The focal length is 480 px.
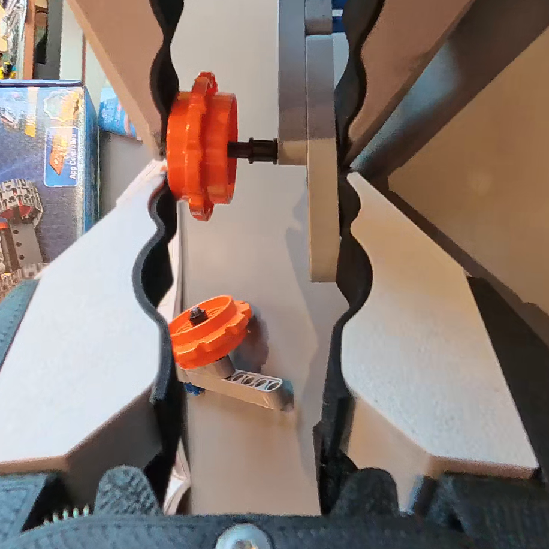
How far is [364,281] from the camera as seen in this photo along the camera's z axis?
0.10 metres

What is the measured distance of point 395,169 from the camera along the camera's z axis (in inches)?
5.38

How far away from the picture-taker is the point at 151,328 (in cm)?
8.3

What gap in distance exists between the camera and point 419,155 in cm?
12.9

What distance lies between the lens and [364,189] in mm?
119

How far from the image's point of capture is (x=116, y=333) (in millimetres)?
82

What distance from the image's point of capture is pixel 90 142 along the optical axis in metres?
0.40

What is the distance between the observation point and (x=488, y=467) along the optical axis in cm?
6.6
